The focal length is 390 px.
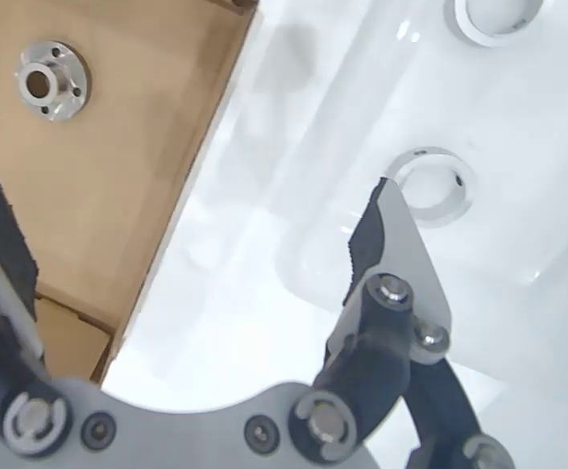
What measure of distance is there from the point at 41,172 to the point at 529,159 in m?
0.331

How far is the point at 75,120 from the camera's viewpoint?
9.60 inches

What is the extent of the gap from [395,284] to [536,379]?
12.74 inches

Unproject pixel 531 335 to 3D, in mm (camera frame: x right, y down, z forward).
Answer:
(172, 69, 331)

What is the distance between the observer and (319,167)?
0.871 feet

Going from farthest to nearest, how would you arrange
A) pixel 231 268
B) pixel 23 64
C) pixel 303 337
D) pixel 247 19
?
1. pixel 303 337
2. pixel 231 268
3. pixel 23 64
4. pixel 247 19

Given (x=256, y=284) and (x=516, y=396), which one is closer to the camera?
(x=256, y=284)

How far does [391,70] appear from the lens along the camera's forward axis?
23.6 cm

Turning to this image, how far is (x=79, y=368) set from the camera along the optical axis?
0.988 feet

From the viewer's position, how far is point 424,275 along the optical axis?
0.102 metres

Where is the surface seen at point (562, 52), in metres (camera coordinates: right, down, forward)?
(0.154, -0.100, 0.232)

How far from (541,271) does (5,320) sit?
32.1 centimetres

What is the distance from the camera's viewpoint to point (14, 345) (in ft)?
0.223

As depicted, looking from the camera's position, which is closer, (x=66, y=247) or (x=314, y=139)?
(x=314, y=139)

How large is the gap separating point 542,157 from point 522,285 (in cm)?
9.2

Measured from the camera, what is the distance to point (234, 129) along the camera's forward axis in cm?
25.0

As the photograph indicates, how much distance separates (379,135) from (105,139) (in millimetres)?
184

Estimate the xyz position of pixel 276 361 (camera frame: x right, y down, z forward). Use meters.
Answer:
(-0.008, 0.104, 0.351)

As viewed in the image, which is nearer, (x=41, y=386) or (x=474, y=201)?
(x=41, y=386)

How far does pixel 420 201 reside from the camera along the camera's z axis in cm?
27.3

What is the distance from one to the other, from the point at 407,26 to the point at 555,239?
0.169 m

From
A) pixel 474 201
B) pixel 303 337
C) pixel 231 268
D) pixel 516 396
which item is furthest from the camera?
pixel 516 396

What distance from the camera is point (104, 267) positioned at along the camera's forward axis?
304mm
